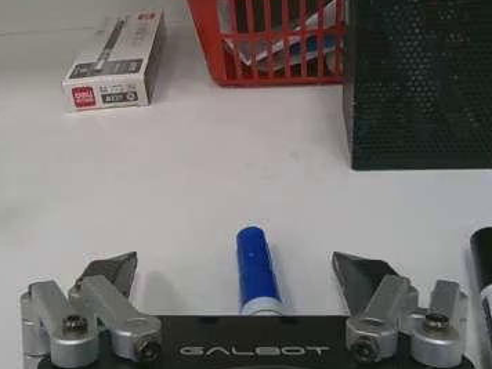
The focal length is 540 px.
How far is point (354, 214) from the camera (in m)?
0.252
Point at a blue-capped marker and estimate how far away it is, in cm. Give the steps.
Pixel: (256, 268)
Endpoints: (238, 272), (274, 269)
Span in the image = √((274 − 238)² + (272 − 269)²) = 36 px
Actual span ≈ 1.3 cm
Distance = focal length × actual span ÷ span in the image = 540 × 1.3 ÷ 36 = 19.5 cm
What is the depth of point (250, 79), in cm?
37.2
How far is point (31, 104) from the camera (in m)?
0.394
